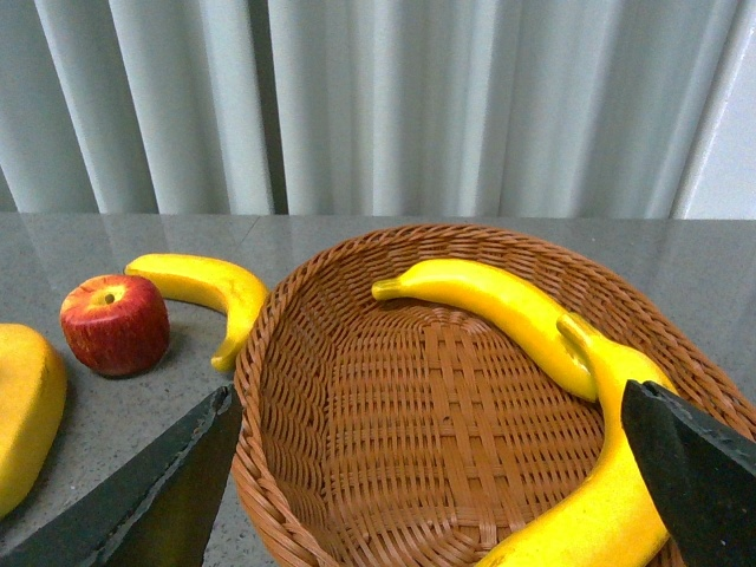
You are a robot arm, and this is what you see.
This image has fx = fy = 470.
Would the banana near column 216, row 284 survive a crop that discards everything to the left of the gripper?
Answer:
No
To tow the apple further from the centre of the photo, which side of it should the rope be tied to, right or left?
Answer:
Left
